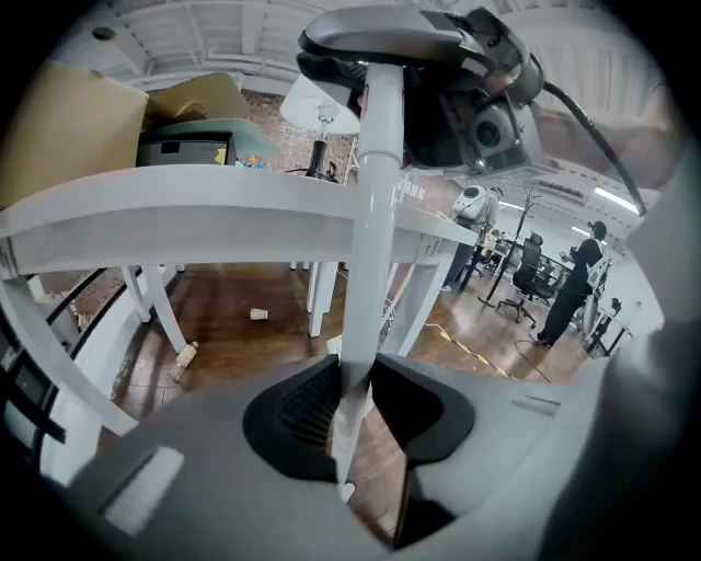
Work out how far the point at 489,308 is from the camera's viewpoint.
It's roughly 187.1 cm from the lens.
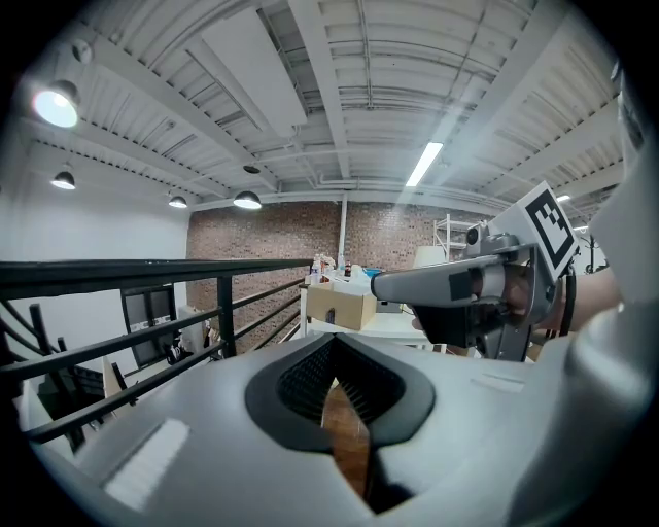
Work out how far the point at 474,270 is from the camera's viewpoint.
It's roughly 8.8 cm from the lens.
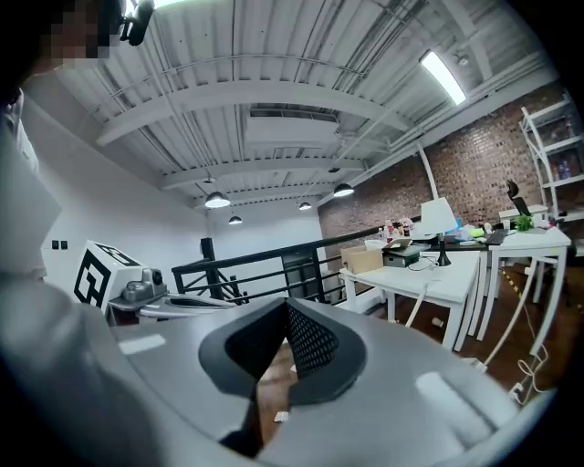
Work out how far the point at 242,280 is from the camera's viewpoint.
It's roughly 125.6 cm from the lens.
